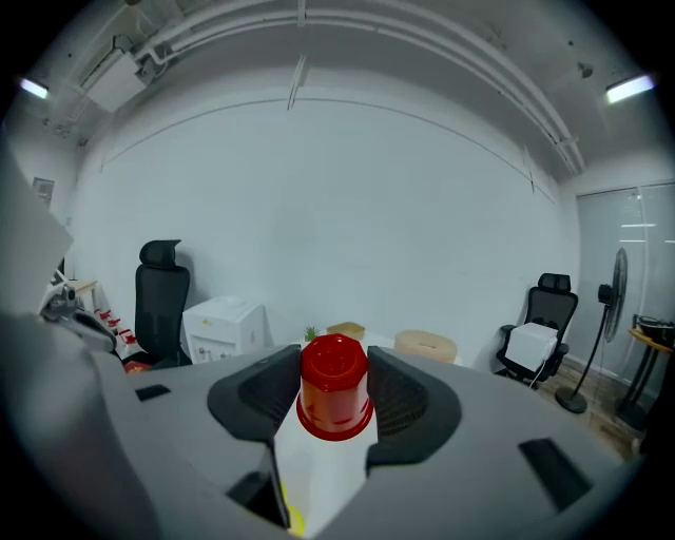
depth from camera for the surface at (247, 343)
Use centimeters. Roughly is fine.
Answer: 63 cm.
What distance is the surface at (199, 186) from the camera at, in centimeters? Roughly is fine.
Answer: 76 cm.
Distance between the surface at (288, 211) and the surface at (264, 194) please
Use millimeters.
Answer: 180 mm.
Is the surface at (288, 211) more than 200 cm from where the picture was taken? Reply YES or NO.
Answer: NO.
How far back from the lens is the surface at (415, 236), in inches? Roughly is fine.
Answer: 35 in.
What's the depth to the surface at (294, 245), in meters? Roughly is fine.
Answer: 0.84 m.
